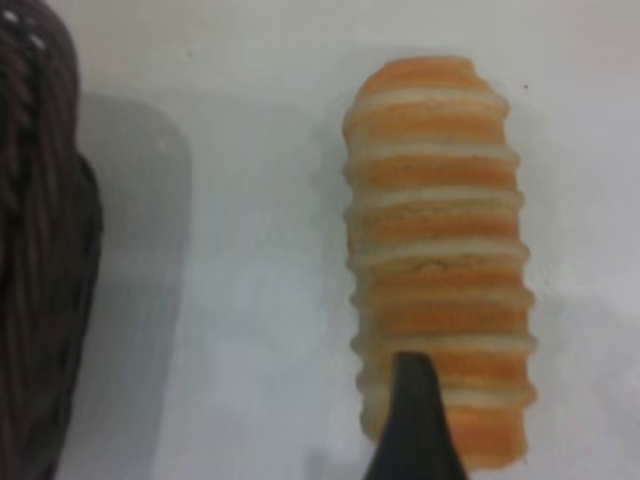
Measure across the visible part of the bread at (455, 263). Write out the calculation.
Actual span ≈ 6.3 cm
Opposite edges: (352, 270), (526, 259)
Span in the image = √((526 - 352)² + (270 - 259)²) = 174 px
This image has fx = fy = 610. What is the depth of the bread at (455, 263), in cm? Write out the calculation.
Depth = focal length × actual span / span in the image = 610 × 6.3 / 174 = 22.1 cm
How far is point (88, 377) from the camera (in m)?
0.245
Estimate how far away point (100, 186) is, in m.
0.263
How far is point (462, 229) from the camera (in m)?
0.211
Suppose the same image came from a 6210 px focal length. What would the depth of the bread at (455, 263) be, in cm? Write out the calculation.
Depth = focal length × actual span / span in the image = 6210 × 6.3 / 174 = 224.8 cm
